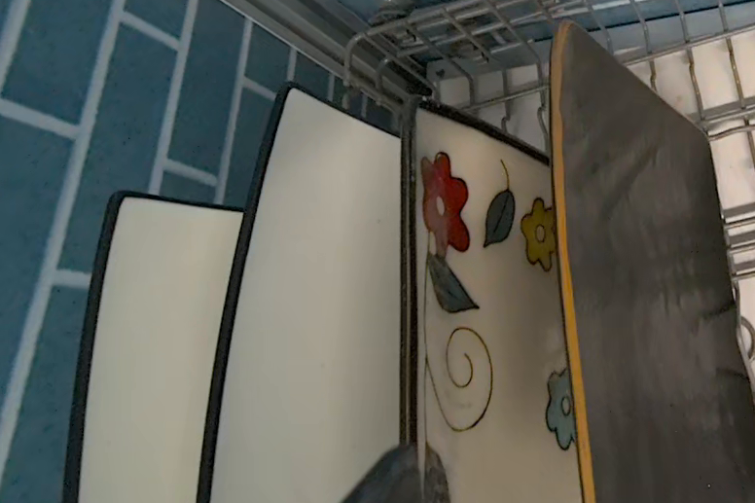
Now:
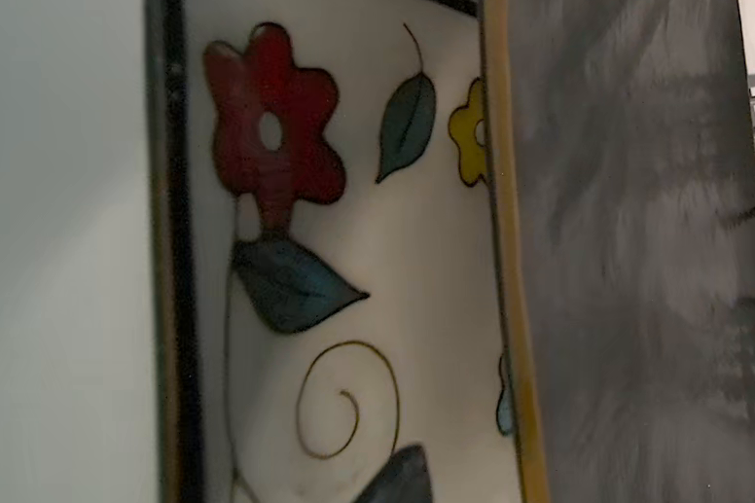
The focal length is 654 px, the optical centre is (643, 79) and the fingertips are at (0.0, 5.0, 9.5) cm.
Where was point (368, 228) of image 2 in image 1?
[479, 269]
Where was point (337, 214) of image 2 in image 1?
[465, 258]
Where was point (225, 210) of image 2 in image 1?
[425, 236]
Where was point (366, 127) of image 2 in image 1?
[479, 215]
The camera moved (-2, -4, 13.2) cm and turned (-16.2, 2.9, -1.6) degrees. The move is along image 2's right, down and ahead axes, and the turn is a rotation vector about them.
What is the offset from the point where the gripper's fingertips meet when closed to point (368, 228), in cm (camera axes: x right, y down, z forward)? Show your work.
In image 1: (479, 269)
Lens distortion: small
With the camera's turn undone = (479, 269) rotated by (16.2, -2.9, 1.6) degrees = (448, 75)
Disparity in y = 75 - 228 = -153 px
Pixels from centre = 75 - 79 = -4 px
Depth = (focal length * move down - pixels from centre * move ahead) / disparity = (654 * (-4) - (-4) * 13.2) / (-153) = (-2616 - (-52.8)) / (-153) = -2563.2 / (-153) = 16.8 cm
Right of the camera ≈ -7.1 cm
Down from the camera ≈ 3.5 cm
Offset = (right, down, depth) - fingertips = (-7.1, 3.5, 16.8) - (0.0, 5.0, 9.5) = (-7.1, -1.5, 7.3) cm
If I closed now, would that point be between the fingertips? no
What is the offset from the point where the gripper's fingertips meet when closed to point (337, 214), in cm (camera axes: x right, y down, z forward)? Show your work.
In image 1: (465, 258)
Lens distortion: small, but non-square pixels can throw off triangulation
Depth ≈ 15.1 cm
Right of the camera ≈ -7.1 cm
Down from the camera ≈ 2.9 cm
Offset = (right, down, depth) - fingertips = (-7.1, 2.9, 15.1) - (0.0, 5.0, 9.5) = (-7.1, -2.1, 5.6) cm
If I closed now, would that point be between the fingertips? no
